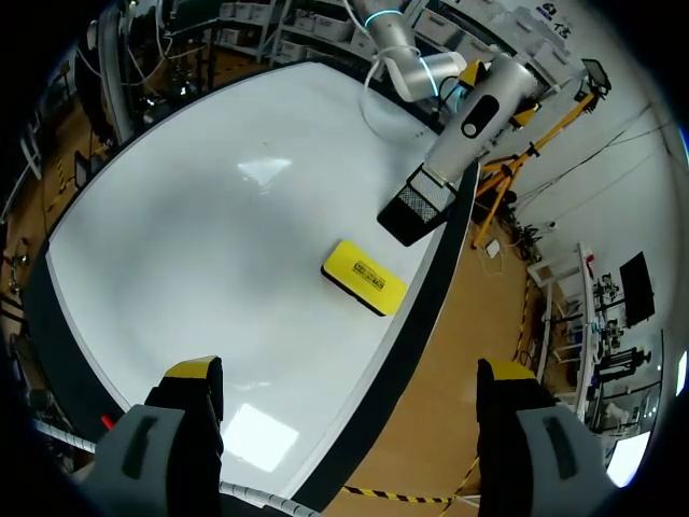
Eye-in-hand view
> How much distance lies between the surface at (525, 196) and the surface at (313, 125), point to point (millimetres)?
2505 mm.
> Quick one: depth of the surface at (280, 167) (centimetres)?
32.6 cm.
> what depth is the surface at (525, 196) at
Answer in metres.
1.846 m.
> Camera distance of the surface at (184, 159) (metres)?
0.269 m.
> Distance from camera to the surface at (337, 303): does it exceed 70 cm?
No.
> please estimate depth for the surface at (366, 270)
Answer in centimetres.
28.5 cm.
